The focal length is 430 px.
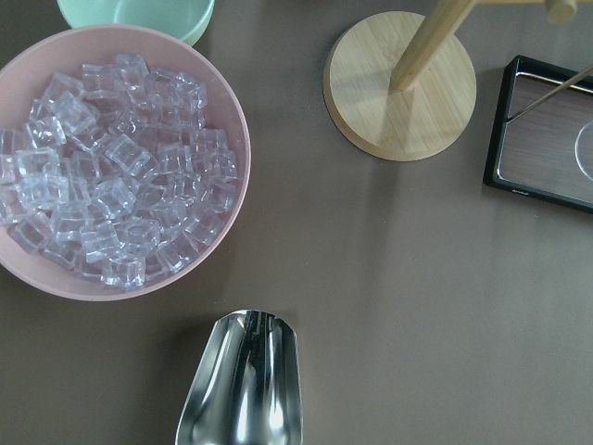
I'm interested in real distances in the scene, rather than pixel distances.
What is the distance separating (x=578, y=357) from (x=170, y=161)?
1.322 feet

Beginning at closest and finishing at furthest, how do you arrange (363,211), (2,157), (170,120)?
(2,157) → (170,120) → (363,211)

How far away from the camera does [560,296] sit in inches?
15.67

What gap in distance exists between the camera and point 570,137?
418mm

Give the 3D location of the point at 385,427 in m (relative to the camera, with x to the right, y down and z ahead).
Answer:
(0.076, 0.179, 0.371)

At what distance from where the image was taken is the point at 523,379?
1.261 ft

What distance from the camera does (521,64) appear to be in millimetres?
415

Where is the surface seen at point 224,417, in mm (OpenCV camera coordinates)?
(-57, 155, 337)

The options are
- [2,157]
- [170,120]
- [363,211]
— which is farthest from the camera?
[363,211]

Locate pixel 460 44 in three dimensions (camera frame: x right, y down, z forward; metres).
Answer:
(0.158, -0.172, 0.415)

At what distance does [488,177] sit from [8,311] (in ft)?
1.455

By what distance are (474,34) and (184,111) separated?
0.300 meters

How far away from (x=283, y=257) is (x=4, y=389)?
0.852 feet

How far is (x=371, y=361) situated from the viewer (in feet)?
1.243

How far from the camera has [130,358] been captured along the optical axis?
1.202ft

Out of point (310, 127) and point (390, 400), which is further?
point (310, 127)

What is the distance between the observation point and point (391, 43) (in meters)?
0.412

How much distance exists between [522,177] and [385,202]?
0.133 metres

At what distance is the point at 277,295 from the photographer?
383 mm

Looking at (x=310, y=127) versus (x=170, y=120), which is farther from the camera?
(x=310, y=127)

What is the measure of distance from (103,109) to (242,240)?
0.159 metres

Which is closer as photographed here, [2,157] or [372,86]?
[2,157]

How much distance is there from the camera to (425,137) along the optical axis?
402mm
